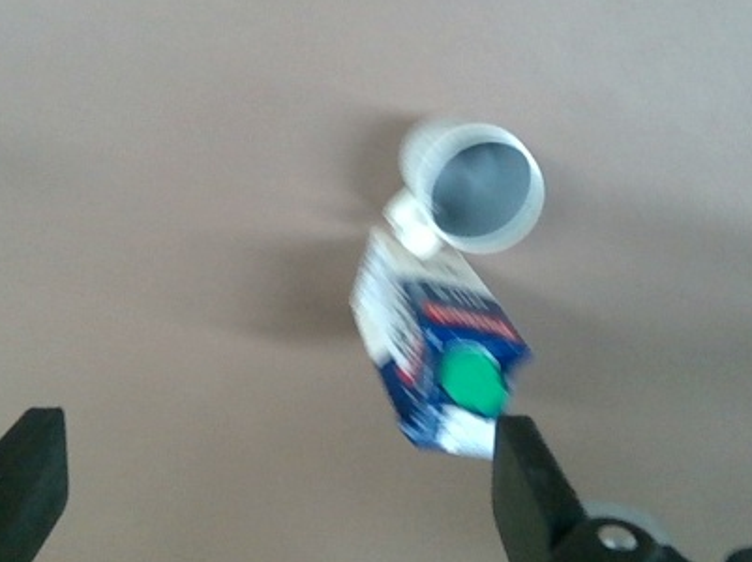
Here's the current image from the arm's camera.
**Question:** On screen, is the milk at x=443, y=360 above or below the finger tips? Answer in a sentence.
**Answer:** The milk at x=443, y=360 appears above the finger tips in the image.

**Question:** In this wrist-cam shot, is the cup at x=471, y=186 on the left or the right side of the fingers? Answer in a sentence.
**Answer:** To reach the cup at x=471, y=186, the hand has to go right.

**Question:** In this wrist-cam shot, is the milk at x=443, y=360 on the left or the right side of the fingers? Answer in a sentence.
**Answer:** To reach the milk at x=443, y=360, the hand has to go right.

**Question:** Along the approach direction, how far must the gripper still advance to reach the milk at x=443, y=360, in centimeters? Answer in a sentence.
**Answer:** Measured along the approach axis, the fingertips are short of the milk at x=443, y=360 by 23.8cm.

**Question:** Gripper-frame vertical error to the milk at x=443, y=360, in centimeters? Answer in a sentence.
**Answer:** The gripper's vertical error to the milk at x=443, y=360, expressed in its own frame, is 6.0cm down.

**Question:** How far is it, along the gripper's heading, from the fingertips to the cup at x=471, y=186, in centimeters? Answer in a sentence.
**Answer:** Projected onto the approach axis, the distance from the fingertips to the cup at x=471, y=186 comes to 42.7cm.

